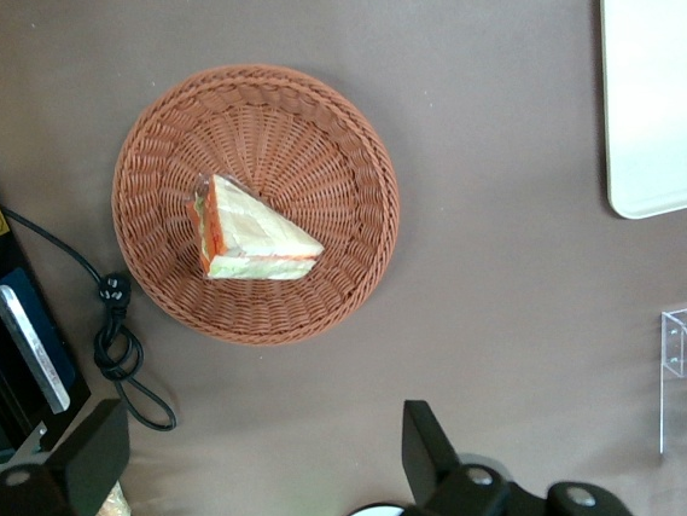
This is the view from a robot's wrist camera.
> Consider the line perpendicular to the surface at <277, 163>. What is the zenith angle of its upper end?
Around 4 deg.
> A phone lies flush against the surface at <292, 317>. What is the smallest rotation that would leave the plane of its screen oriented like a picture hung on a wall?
Around 36 deg.
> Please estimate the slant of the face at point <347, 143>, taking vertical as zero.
Around 29 deg.
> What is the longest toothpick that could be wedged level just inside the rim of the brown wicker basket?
Around 27 cm.
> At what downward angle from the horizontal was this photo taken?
Around 70 deg.
